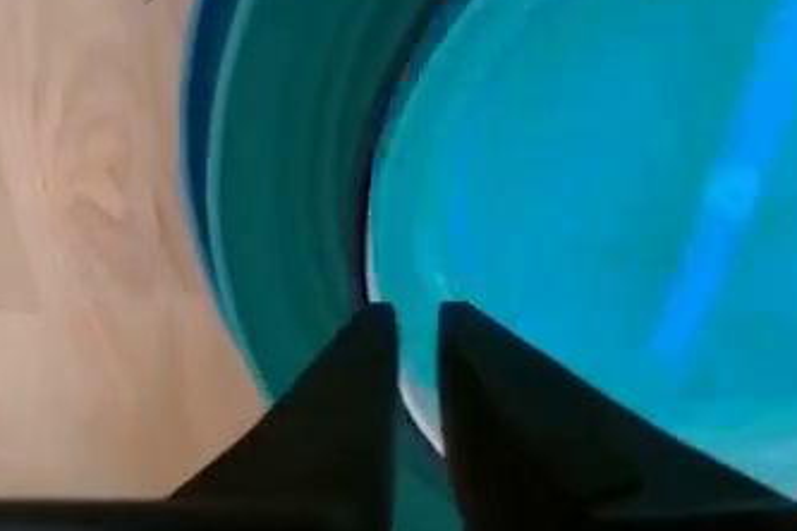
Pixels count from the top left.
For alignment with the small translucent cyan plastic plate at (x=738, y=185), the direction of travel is right.
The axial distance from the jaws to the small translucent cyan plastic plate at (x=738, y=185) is 6.8cm.
